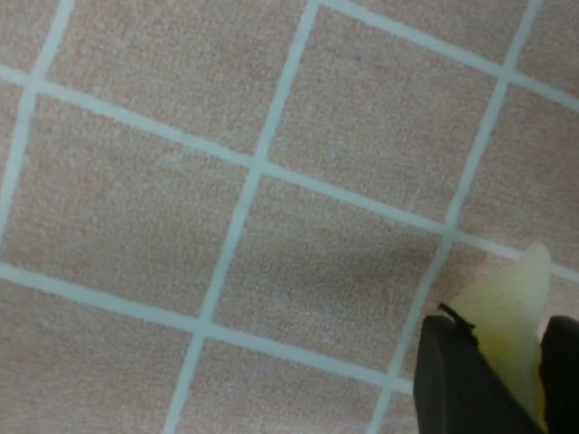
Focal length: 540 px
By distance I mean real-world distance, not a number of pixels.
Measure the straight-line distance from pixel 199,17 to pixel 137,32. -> 14 mm
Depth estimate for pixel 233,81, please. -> 124 mm
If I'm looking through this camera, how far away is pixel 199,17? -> 121 mm
